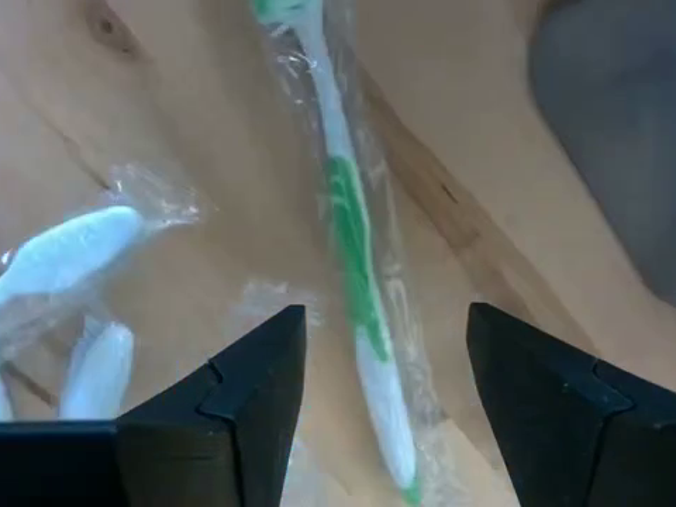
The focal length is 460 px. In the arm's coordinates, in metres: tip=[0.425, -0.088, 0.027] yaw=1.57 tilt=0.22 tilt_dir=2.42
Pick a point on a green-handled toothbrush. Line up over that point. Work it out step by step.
Green-handled toothbrush: pixel (379, 375)
Going straight down, the gripper lands at: (374, 291)
Gap right in the picture ~ 0.002 m
Gap up in the picture ~ -0.027 m
Picture right, in the arm's axes = (cos(yaw), sin(yaw)) = (cos(1.57), sin(1.57)) = (0.001, 1.000)
Picture up, in the arm's axes = (-sin(yaw), cos(yaw)) = (-1.000, 0.001)
Move = gap right * picture right + gap up * picture up = 0.002 * (0.001, 1.000) + (-0.027) * (-1.000, 0.001) = (0.027, 0.002) m
Target = tip + move = (0.425, -0.088) + (0.027, 0.002) = (0.452, -0.086) m
Distance to move = sqrt(0.027**2 + 0.002**2) = 0.027 m
Lined up before moving (within 0.02 m)? 0.027 >= 0.02, so no
